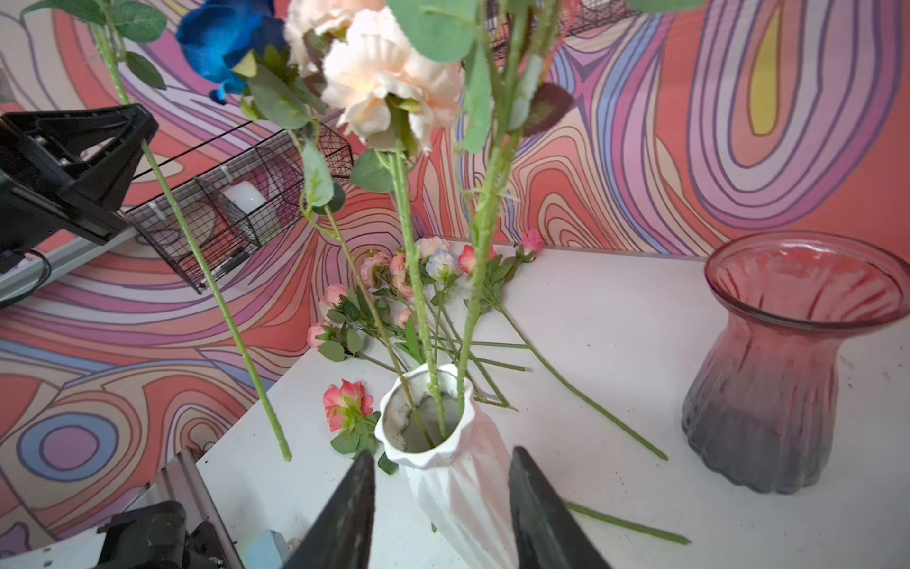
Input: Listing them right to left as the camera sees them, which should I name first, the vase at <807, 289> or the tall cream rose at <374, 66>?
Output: The vase.
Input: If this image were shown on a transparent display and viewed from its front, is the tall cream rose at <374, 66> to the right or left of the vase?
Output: Left.
